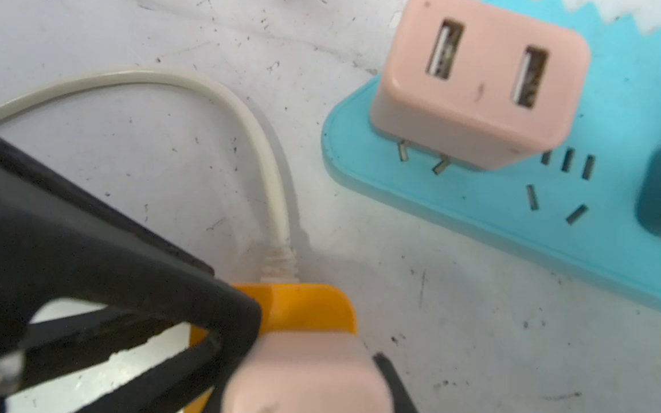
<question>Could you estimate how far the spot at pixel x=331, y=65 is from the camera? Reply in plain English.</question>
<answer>Measured from the camera, the spot at pixel x=331, y=65 is 17 cm away.</answer>
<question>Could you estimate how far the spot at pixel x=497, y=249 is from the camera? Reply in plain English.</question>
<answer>Measured from the camera, the spot at pixel x=497, y=249 is 15 cm away.</answer>
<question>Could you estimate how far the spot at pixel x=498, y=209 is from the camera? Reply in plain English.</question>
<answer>Measured from the camera, the spot at pixel x=498, y=209 is 13 cm away.</answer>
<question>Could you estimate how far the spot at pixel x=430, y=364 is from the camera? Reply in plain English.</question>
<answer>Measured from the camera, the spot at pixel x=430, y=364 is 15 cm away.</answer>
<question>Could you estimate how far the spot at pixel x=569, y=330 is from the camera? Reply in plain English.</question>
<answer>Measured from the camera, the spot at pixel x=569, y=330 is 15 cm away.</answer>
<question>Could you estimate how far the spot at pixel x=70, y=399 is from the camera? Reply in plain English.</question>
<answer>Measured from the camera, the spot at pixel x=70, y=399 is 14 cm away.</answer>
